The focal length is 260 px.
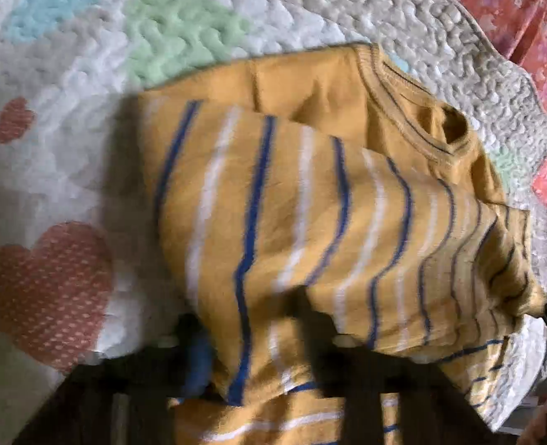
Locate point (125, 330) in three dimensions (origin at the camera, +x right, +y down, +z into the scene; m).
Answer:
(-0.073, 0.054, 0.103)

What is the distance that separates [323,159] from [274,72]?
2.76 inches

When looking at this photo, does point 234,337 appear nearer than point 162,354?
No

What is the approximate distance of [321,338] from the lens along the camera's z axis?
0.260 ft

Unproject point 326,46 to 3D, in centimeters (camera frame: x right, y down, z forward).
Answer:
(4.2, -13.2, 15.7)

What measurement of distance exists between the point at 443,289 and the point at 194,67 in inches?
8.89

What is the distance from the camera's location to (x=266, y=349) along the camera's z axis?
0.315ft

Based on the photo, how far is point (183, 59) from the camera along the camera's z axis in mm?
139

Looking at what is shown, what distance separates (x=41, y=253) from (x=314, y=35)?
22.8 centimetres

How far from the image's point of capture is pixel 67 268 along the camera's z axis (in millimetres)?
101

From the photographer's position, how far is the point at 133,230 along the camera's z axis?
122 millimetres

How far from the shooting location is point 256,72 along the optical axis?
0.463ft

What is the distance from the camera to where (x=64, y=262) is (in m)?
0.10

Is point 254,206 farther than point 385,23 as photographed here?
No

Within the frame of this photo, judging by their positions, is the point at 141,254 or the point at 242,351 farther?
the point at 141,254

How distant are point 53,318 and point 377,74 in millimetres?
262

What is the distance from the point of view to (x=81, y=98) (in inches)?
4.69
